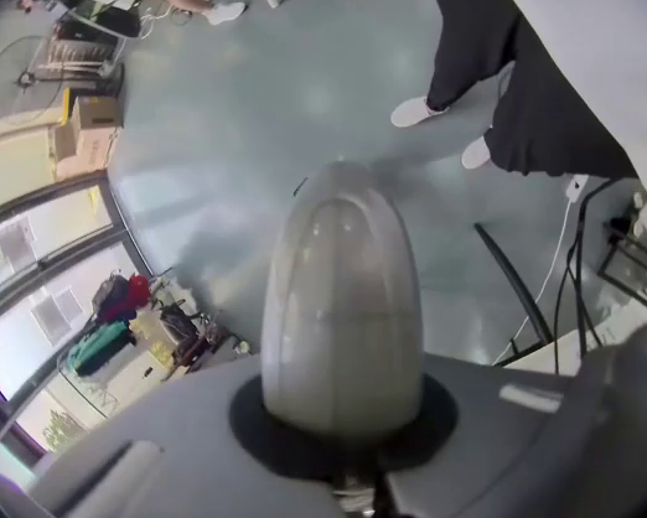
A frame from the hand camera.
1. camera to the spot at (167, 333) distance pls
around 1.686 metres
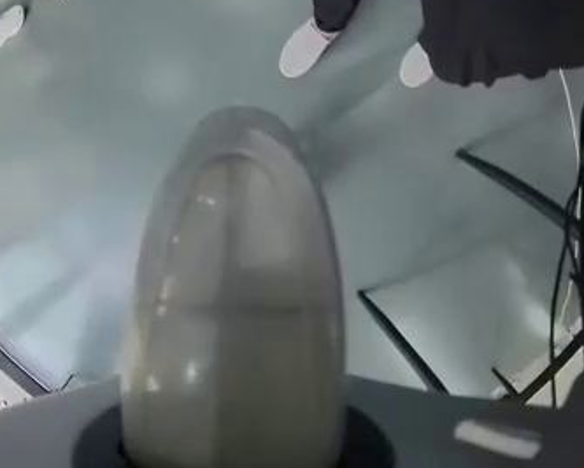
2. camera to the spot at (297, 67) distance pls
around 0.756 metres
